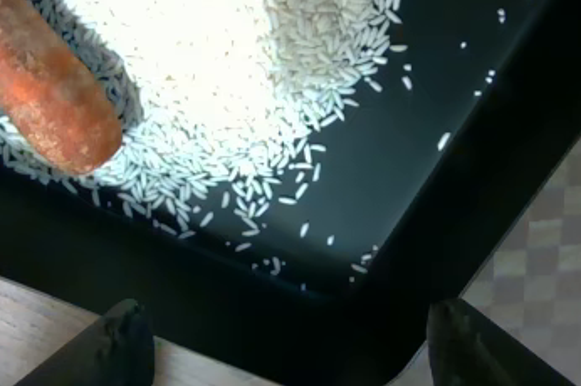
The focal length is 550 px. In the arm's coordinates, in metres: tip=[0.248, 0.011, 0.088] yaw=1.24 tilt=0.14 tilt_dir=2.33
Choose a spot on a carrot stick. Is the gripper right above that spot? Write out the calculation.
Carrot stick: pixel (7, 47)
Where the gripper would land: (266, 139)
Offset right in the image: about -0.072 m
Offset up in the image: about 0.035 m
Image right, in the arm's axes = (cos(yaw), sin(yaw)) = (cos(1.24), sin(1.24)) = (0.325, 0.946)
Image up, in the arm's axes = (-sin(yaw), cos(yaw)) = (-0.946, 0.325)
Move = offset right * image right + offset up * image up = -0.072 * (0.325, 0.946) + 0.035 * (-0.946, 0.325) = (-0.057, -0.057) m
Goal = tip + move = (0.248, 0.011) + (-0.057, -0.057) = (0.191, -0.046) m
Distance to move = sqrt((-0.057)^2 + (-0.057)^2) = 0.081 m
Lined up (within 0.02 m)? 0.081 >= 0.02, so no
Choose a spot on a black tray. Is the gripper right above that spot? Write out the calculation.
Black tray: pixel (324, 343)
Where the gripper would land: (266, 139)
Offset right in the image: about 0.020 m
Offset up in the image: about -0.074 m
Image right, in the arm's axes = (cos(yaw), sin(yaw)) = (cos(1.24), sin(1.24)) = (0.325, 0.946)
Image up, in the arm's axes = (-sin(yaw), cos(yaw)) = (-0.946, 0.325)
Move = offset right * image right + offset up * image up = 0.020 * (0.325, 0.946) + (-0.074) * (-0.946, 0.325) = (0.077, -0.005) m
Goal = tip + move = (0.248, 0.011) + (0.077, -0.005) = (0.325, 0.006) m
Distance to move = sqrt(0.077^2 + (-0.005)^2) = 0.077 m
Lined up (within 0.02 m)? 0.077 >= 0.02, so no
